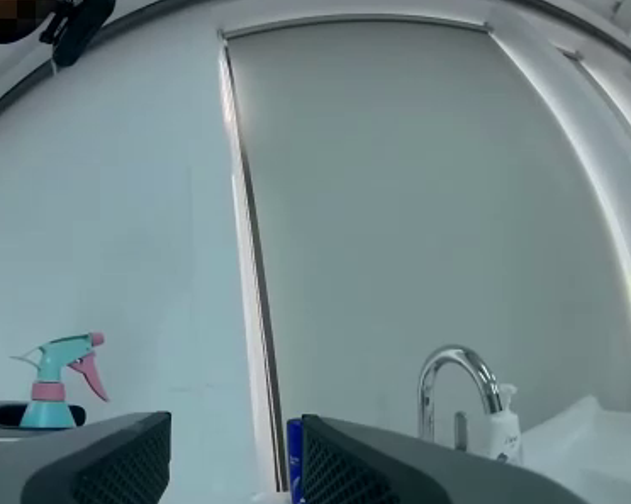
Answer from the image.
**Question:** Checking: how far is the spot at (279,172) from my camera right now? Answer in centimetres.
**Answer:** That's 69.9 centimetres.

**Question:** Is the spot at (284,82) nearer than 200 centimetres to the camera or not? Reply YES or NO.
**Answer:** YES

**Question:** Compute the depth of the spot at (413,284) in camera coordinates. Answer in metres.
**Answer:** Roughly 0.602 metres.

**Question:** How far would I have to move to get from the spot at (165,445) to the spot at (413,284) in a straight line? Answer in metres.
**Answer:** Approximately 0.602 metres.

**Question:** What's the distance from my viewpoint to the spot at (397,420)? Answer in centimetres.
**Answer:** I'd estimate 48.9 centimetres.

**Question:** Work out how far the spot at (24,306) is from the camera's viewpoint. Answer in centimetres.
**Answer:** 37.4 centimetres.

